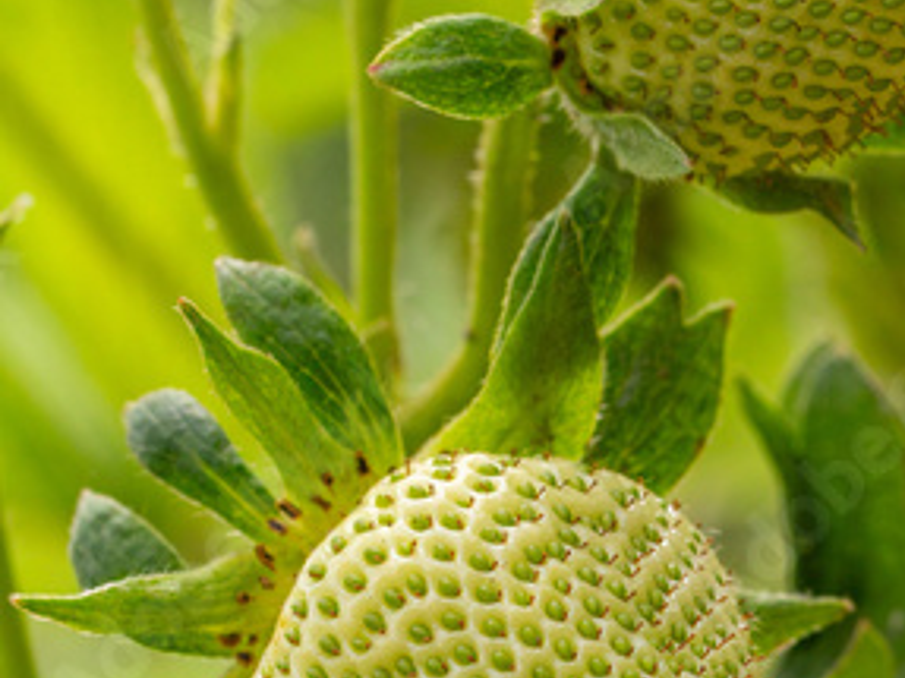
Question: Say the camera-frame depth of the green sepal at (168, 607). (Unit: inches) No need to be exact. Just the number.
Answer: 5

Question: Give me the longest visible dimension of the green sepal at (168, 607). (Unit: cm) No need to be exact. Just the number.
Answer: 1

